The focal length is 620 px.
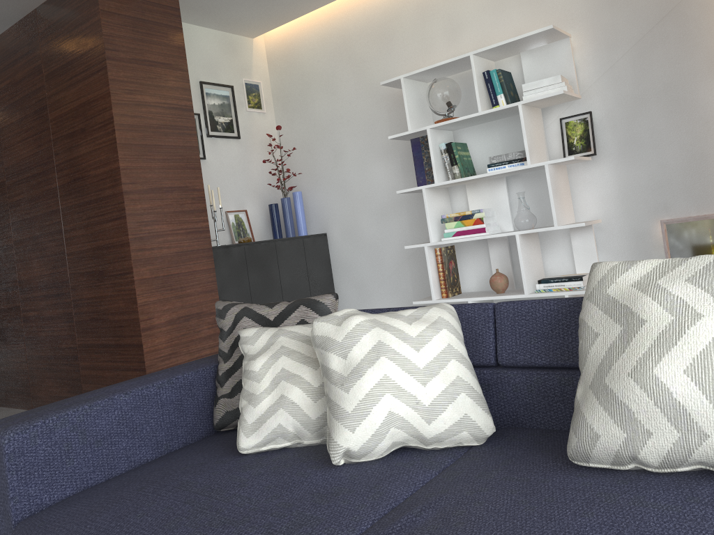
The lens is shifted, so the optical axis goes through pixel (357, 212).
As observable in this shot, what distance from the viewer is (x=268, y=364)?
1675 millimetres

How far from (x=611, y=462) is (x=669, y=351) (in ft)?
0.76

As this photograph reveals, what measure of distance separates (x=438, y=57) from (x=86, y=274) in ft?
8.51

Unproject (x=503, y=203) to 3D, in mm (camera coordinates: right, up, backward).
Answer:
(906, 59, -3822)

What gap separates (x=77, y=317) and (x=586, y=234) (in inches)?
121

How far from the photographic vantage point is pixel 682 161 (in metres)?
3.23

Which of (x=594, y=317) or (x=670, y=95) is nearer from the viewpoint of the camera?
(x=594, y=317)

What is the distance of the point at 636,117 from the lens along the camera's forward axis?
11.0 ft

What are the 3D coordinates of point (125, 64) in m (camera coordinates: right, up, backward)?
(-1.31, 0.84, -3.50)

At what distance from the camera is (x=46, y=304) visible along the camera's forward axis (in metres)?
3.97

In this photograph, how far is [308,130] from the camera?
4810mm

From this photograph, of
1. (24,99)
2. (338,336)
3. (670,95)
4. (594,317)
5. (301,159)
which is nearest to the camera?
(594,317)

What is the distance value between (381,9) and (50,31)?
7.03 feet

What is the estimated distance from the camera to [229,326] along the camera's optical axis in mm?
1948

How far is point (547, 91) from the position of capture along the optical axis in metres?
3.39

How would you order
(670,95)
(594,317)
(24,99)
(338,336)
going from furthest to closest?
(24,99) > (670,95) > (338,336) > (594,317)

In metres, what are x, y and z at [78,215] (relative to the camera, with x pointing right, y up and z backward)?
(-1.66, -0.02, -3.67)

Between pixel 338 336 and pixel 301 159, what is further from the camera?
pixel 301 159

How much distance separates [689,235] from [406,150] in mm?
1832

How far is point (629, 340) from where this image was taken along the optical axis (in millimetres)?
1205

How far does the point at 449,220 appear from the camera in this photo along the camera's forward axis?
149 inches

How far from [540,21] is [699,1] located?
0.84m

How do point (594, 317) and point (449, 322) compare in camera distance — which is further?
point (449, 322)
